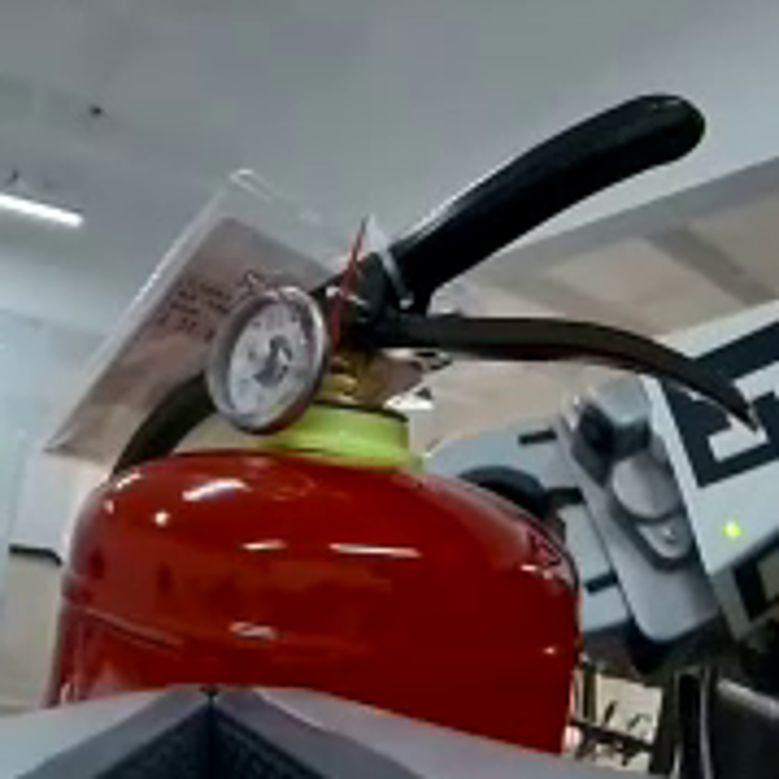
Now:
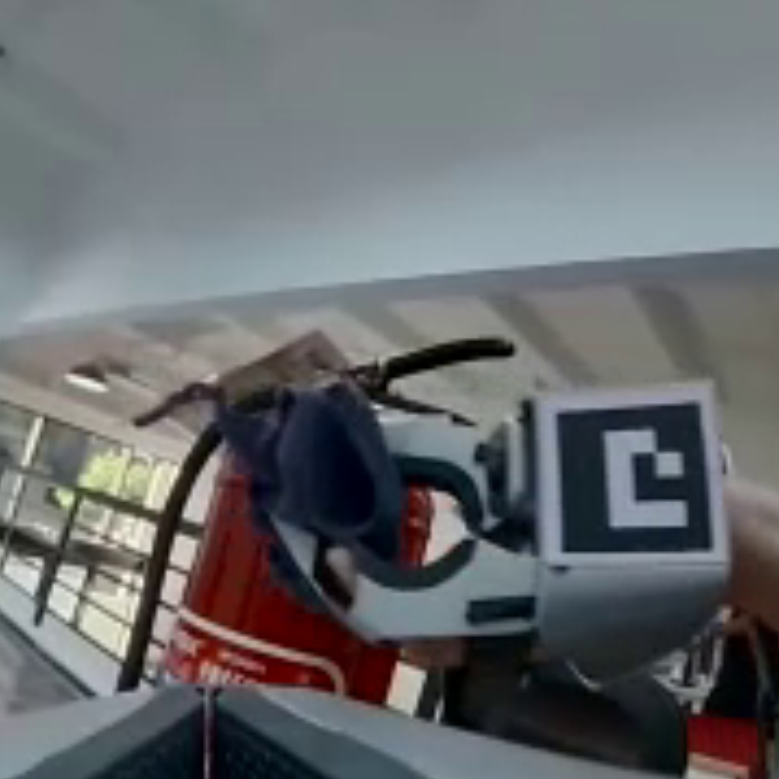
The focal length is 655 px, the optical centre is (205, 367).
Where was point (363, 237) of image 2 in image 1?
hidden
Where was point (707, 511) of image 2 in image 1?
moved
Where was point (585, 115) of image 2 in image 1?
out of view
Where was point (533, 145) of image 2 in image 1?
[664, 43]
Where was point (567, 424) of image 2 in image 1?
moved
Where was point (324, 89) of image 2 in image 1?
[423, 53]
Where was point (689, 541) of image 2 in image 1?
moved
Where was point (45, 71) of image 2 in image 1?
[144, 116]
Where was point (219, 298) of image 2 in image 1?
hidden
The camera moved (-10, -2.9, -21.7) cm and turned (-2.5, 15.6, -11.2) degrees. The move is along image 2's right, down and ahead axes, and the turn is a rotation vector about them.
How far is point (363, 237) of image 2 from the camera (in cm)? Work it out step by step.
Match in image 1: hidden, so can't triangulate
Depth by eye ≈ 277.6 cm
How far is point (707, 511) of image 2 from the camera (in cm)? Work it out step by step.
Match in image 1: it moved, so can't triangulate
Depth by eye ≈ 15.9 cm
